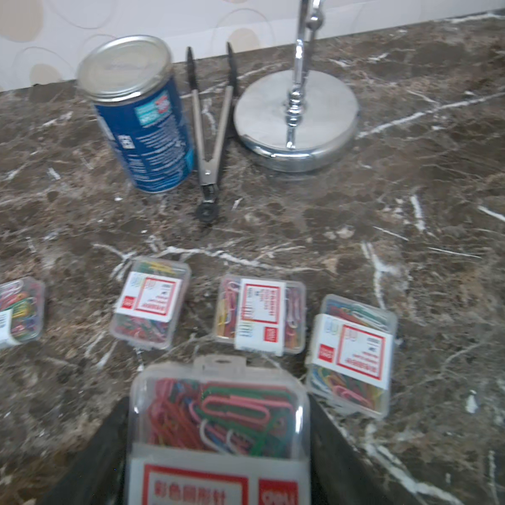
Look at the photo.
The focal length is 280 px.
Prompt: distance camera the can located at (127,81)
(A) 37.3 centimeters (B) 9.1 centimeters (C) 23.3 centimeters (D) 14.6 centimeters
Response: (C) 23.3 centimeters

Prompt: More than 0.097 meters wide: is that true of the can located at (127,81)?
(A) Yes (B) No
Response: (B) No

